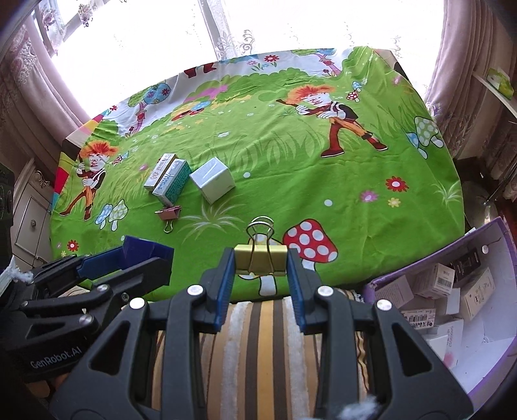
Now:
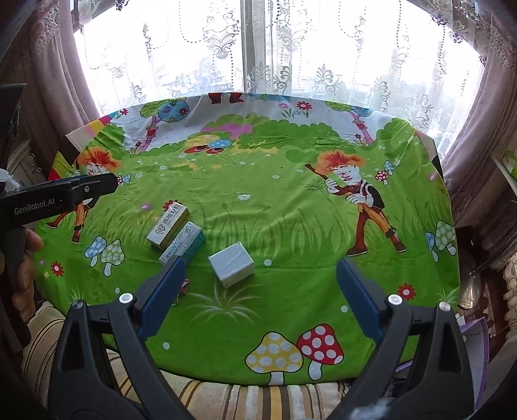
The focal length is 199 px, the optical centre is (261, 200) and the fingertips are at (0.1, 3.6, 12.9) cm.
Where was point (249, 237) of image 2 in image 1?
[229, 161]
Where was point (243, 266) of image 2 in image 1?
[219, 172]
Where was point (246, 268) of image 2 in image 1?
[222, 174]
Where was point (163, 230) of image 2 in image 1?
[156, 175]
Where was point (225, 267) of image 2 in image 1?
[203, 177]
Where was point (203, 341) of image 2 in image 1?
[193, 257]
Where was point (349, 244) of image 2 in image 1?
[323, 148]
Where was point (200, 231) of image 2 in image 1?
[185, 163]
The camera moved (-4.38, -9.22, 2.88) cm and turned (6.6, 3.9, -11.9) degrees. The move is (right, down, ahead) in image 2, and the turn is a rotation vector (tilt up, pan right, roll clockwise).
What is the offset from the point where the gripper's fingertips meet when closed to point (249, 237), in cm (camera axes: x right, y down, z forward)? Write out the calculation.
Same point in image 1: (229, 161)
Lens distortion: small
Corrected for the turn = (229, 161) rotated by (-6.6, -3.9, 11.9) degrees = (222, 177)
Shift in y = 177 - 237 = -60 px
Pixels from centre = 177 - 200 = -23 px
Depth = (focal length * move down - pixels from centre * move ahead) / shift = (199 * (-9.22) - (-23) * 2.88) / (-60) = (-1834.78 - (-66.24)) / (-60) = -1768.54 / (-60) = 29.5 cm
Right of the camera = (x - centre x) * depth / focal length = (249 - 261) * 29.5 / 199 = -1.8 cm
Down from the camera = (y - centre y) * depth / focal length = (237 - 200) * 29.5 / 199 = 5.5 cm
From the fingertips = (right, down, depth) - fingertips = (-1.8, 5.5, 29.5) - (0.1, 3.6, 12.9) = (-1.9, 1.9, 16.6) cm
Would the fingertips close on that exact spot? no
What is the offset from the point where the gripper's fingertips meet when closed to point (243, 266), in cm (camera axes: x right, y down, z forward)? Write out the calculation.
Same point in image 1: (219, 172)
Lens distortion: small
Corrected for the turn = (219, 172) rotated by (-6.6, -3.9, 11.9) degrees = (210, 185)
Shift in y = 185 - 266 = -81 px
Pixels from centre = 185 - 200 = -15 px
Depth = (focal length * move down - pixels from centre * move ahead) / shift = (199 * (-9.22) - (-15) * 2.88) / (-81) = (-1834.78 - (-43.2)) / (-81) = -1791.58 / (-81) = 22.1 cm
Right of the camera ~ -2.1 cm
Down from the camera ~ 7.6 cm
From the fingertips = (right, down, depth) - fingertips = (-2.1, 7.6, 22.1) - (0.1, 3.6, 12.9) = (-2.2, 4.0, 9.2) cm
Would the fingertips close on that exact spot? no
